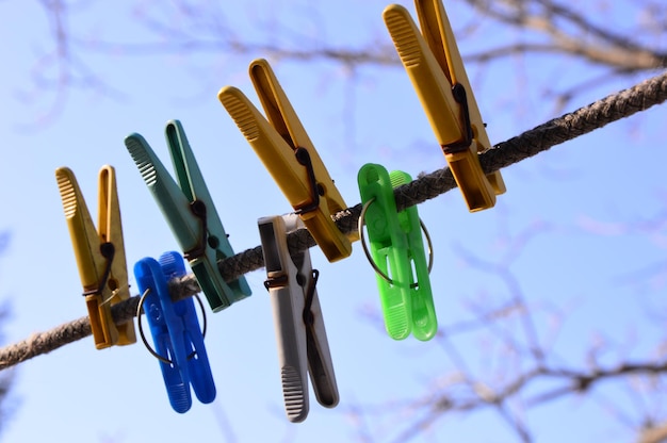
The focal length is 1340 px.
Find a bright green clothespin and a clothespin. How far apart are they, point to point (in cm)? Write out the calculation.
Bright green clothespin: pixel (189, 214), depth ≈ 49.5 cm
Clothespin: pixel (296, 321), depth ≈ 46.7 cm
Difference across the image ≈ 5.5 cm
Depth difference = 49.5 - 46.7 = 2.8 cm
Total distance = sqrt(difference across the image^2 + depth difference^2) = sqrt(5.5^2 + 2.8^2) = 6.2 cm
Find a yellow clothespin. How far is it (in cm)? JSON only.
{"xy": [289, 157], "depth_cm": 46.4}
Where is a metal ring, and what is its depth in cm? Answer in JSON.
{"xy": [369, 253], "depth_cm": 46.0}
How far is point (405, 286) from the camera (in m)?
0.466
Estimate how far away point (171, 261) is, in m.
0.523
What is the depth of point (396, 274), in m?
0.468
